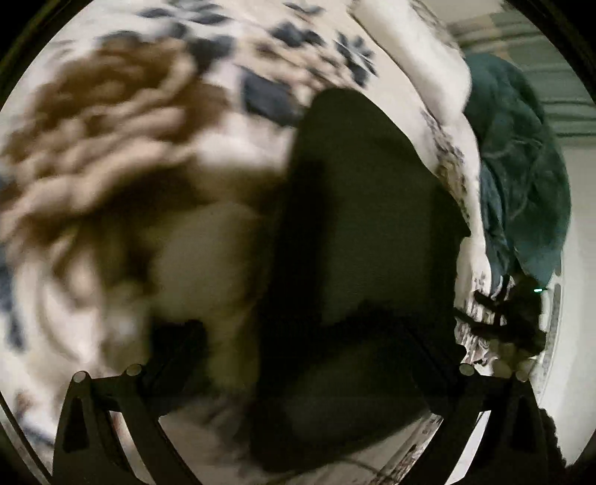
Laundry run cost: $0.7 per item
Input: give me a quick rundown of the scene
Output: Wrist-cam view over a light floral-print fabric surface, with a dark piece of fabric lying in the middle. White and teal fabric items sit toward the upper right, and another gripper-like device is visible at the right. The black jaws of this gripper show along the bottom edge.
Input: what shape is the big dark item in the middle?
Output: Long, rounded, irregular slab
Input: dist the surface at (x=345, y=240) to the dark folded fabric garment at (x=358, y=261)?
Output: 1.7 centimeters.
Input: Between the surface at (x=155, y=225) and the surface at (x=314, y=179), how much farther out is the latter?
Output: 4.9 centimeters.
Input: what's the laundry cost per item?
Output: $0.7
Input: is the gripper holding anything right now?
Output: No clear grip on anything; the jaws are open at the bottom of the view.
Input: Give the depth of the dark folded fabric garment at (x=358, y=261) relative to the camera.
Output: 15.1 centimeters.
